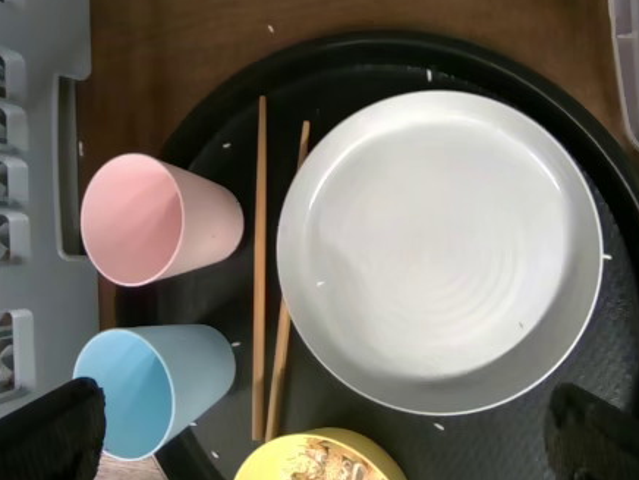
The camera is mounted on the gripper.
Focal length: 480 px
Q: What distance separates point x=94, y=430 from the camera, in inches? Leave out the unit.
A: 3.7
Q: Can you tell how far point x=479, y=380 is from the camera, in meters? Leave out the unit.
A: 0.276
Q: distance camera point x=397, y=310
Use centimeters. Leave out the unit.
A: 30.1
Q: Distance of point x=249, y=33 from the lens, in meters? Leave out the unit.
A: 0.348
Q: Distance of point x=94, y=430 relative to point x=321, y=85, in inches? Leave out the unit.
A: 10.7
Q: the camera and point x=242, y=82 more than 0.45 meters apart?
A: no
